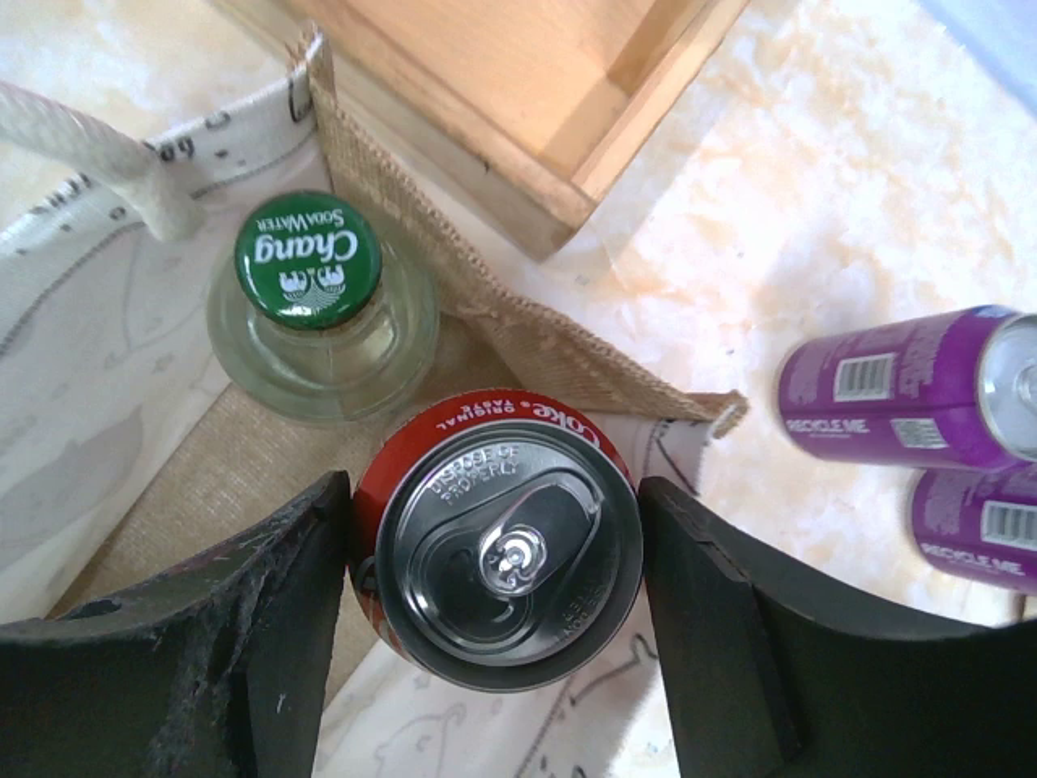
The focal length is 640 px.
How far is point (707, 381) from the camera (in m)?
0.323
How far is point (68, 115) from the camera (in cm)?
11.1
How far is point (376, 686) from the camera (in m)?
0.261
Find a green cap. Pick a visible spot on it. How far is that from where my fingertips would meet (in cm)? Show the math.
Where the fingertips would meet: at (502, 480), depth ≈ 14.9 cm
Green cap: at (308, 252), depth ≈ 11.8 cm
Forward = object depth − fingertip depth = 11.8 − 14.9 = -3.1 cm
Right of the fingertips ≈ -3.5 cm
Down from the fingertips ≈ -4.7 cm
Straight-line distance = √(forward² + right² + down²) = √((-3.1)² + (-3.5)² + (-4.7)²) = 6.6 cm
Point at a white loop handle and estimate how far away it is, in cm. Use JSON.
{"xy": [41, 125], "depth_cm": 10.7}
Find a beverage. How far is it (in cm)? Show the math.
Pixel: (495, 550)
Opposite edges: (496, 389), (496, 689)
Apparent span = 689 − 389 = 300 px
True span ≈ 5.8 cm
Distance from the camera = focal length × true span / apparent span = 640 × 5.8 / 300 = 12.4 cm
